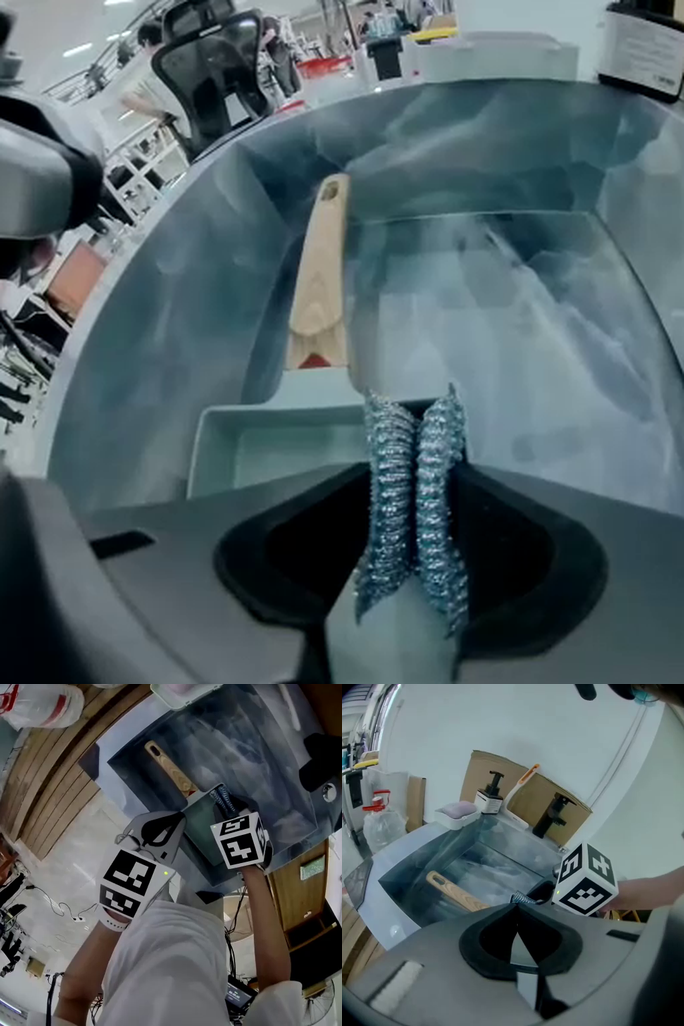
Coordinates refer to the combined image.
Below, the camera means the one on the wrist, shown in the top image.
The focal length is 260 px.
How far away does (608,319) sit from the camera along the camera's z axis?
0.127 meters

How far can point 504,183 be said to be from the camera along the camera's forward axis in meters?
0.189

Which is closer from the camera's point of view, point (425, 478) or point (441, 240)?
point (425, 478)

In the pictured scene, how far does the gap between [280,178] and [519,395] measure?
28.1 cm

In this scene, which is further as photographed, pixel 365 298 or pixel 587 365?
pixel 365 298

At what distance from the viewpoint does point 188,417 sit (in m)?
0.166

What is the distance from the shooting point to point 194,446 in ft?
0.538

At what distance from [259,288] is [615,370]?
0.300m

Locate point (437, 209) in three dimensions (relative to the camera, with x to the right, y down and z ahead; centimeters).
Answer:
(9.0, -13.7, 23.4)

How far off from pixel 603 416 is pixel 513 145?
0.230m

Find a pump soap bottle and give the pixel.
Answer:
[638,12]

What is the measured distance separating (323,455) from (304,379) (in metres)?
0.052

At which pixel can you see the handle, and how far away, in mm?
[321, 276], 167 mm

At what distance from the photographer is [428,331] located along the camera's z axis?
182 millimetres

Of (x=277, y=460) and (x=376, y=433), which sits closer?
(x=376, y=433)

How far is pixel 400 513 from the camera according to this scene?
8.7cm

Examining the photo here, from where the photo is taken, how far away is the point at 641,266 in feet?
0.379

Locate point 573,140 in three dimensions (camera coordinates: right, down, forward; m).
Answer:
(0.184, -0.181, 0.129)

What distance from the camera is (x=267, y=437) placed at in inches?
7.16
